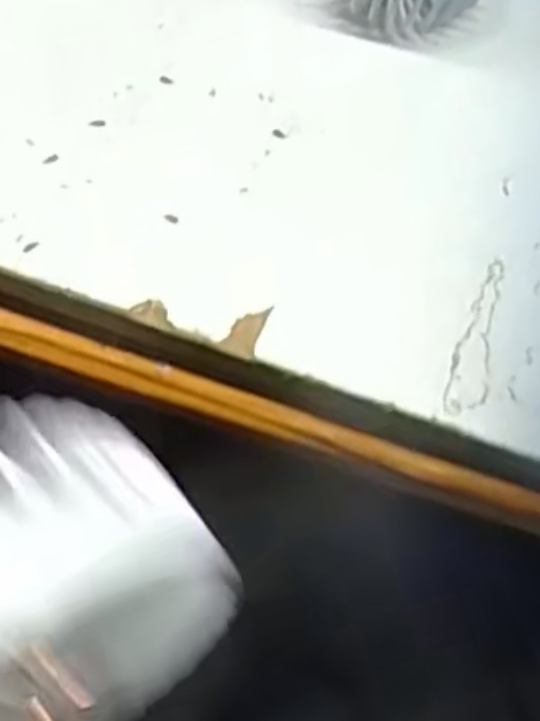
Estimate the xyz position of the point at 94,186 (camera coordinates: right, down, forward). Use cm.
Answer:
(-7.3, -7.2, 37.3)

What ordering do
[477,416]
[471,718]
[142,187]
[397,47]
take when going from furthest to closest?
[471,718], [397,47], [142,187], [477,416]

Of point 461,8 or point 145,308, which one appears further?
point 461,8

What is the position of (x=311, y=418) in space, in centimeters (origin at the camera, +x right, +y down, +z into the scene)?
(1.6, 2.2, 35.2)

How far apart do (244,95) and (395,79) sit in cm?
6.9

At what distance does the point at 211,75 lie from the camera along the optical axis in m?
0.41

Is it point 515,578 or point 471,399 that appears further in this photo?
point 515,578

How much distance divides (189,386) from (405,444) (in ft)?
0.28

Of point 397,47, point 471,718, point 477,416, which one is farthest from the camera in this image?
point 471,718

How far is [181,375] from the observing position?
359 millimetres

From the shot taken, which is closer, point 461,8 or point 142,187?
point 142,187

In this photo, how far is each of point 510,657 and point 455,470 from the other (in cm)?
43.8

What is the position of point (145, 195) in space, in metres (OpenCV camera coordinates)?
(-0.051, -0.068, 0.374)

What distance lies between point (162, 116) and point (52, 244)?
79 millimetres

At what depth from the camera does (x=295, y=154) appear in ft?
1.28

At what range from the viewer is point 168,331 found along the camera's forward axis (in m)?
0.35

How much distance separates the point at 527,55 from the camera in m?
0.43

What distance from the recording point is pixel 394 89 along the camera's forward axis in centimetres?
40.9

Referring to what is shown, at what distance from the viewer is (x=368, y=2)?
0.42m

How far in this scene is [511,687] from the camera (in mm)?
721

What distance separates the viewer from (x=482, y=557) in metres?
0.73

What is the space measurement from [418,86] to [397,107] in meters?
0.02

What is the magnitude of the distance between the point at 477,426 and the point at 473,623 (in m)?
0.44
